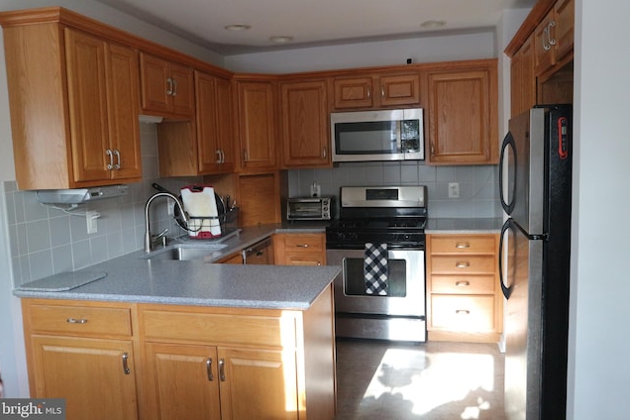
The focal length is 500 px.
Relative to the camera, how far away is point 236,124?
13.3 feet

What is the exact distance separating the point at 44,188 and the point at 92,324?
2.21 feet

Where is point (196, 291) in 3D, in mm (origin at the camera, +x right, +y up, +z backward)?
(-513, -354, -2165)

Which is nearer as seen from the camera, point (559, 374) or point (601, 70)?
point (601, 70)

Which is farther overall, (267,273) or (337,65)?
(337,65)

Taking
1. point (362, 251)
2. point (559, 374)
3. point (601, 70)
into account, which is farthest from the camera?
point (362, 251)

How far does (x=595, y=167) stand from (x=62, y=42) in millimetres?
2272

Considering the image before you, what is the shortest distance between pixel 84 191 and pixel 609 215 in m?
2.22

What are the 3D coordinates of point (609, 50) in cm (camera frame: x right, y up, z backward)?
(101, 55, -172)

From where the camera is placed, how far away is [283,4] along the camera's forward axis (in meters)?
3.11

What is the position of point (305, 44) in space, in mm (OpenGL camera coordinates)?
(-81, 1426, -4291)

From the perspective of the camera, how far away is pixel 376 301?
12.5 ft

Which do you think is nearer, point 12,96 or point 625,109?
point 625,109

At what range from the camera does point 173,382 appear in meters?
2.17

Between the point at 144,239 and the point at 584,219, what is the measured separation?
2559 mm

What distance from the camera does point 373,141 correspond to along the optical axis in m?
4.04

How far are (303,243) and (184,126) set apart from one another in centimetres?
131

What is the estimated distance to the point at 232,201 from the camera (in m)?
4.18

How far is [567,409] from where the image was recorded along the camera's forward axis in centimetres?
191

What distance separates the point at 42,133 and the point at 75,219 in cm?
57

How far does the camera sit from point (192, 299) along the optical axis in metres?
2.08

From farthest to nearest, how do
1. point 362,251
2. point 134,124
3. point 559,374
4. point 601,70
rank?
point 362,251
point 134,124
point 559,374
point 601,70

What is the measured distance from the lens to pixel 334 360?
2603mm
